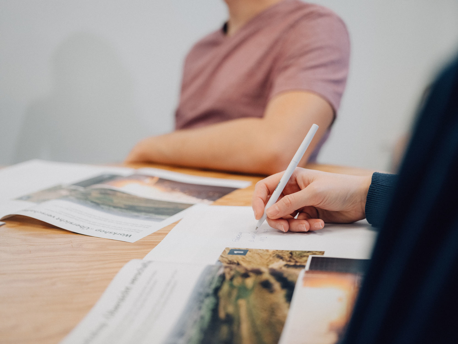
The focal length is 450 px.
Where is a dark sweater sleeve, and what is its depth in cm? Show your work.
Pixel: (379, 197)
Edge pixels: (372, 225), (385, 173)
Span in pixels = √((385 - 372)² + (225 - 173)²) = 54 px
True span ≈ 6.1 cm
Depth = focal length · true span / span in pixels = 450 · 6.1 / 54 = 50.8 cm
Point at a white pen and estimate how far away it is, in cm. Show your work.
Pixel: (289, 171)
Edge pixels: (256, 228), (315, 124)
Span in pixels = √((315 - 256)² + (228 - 124)²) = 120 px
True span ≈ 14.1 cm
Depth = focal length · true span / span in pixels = 450 · 14.1 / 120 = 52.9 cm
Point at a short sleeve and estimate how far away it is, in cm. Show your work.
Pixel: (314, 56)
Edge pixels: (305, 90), (327, 10)
Span in pixels = √((327 - 305)² + (90 - 10)²) = 83 px
True span ≈ 16.2 cm
Depth = focal length · true span / span in pixels = 450 · 16.2 / 83 = 87.8 cm
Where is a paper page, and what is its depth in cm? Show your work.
Pixel: (243, 234)
Edge pixels: (166, 235), (374, 237)
Span in pixels = √((374 - 166)² + (237 - 235)²) = 208 px
True span ≈ 23.8 cm
Depth = focal length · true span / span in pixels = 450 · 23.8 / 208 = 51.5 cm
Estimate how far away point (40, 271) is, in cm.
46.2
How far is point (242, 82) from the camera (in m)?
0.98
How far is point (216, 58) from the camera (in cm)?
107.8
